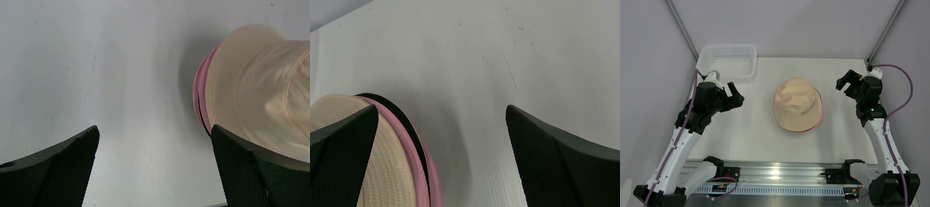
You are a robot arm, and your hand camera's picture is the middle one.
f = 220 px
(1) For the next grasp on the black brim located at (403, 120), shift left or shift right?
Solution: left
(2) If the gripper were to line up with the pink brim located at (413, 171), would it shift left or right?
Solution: left
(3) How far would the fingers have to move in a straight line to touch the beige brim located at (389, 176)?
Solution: 0.158 m
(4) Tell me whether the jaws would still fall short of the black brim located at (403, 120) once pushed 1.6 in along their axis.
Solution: yes
